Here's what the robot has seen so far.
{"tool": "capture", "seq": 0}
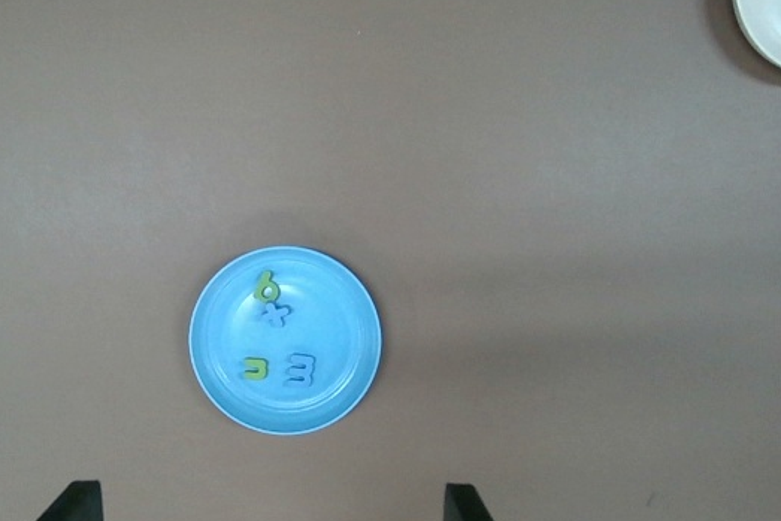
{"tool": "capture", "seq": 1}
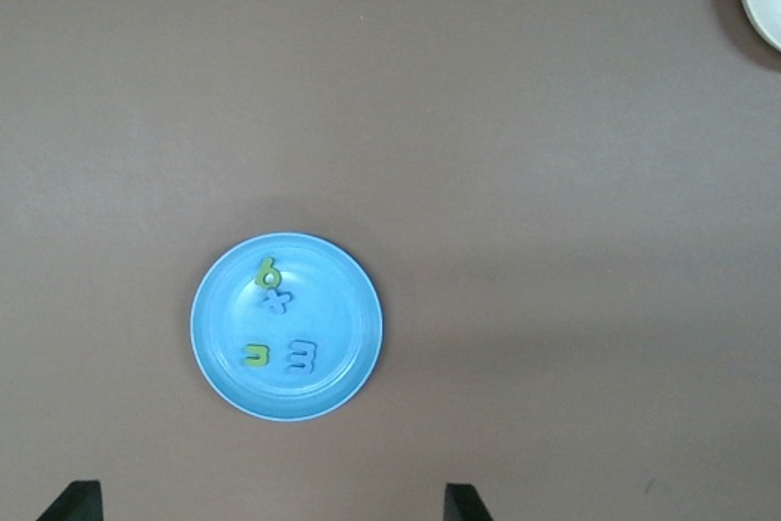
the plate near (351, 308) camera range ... 0.616 m.
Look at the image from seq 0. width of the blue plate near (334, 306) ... 0.201 m.
